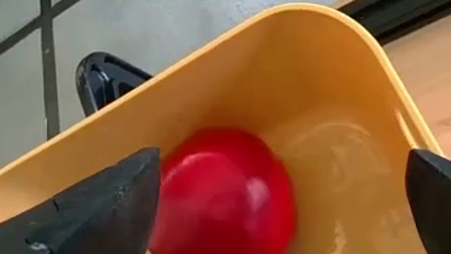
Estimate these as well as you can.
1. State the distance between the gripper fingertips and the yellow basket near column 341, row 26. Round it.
roughly 7 cm
